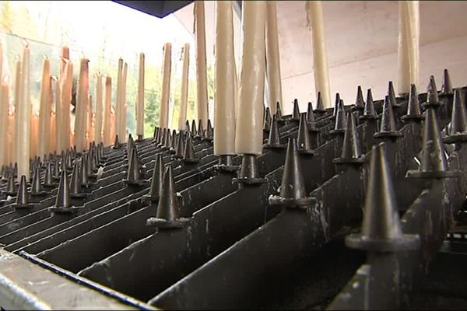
The actual length of the candle located at (24, 118) is close to 0.25 m.
Seen from the camera, the candle located at (24, 118) lies at a depth of 1.24 m.
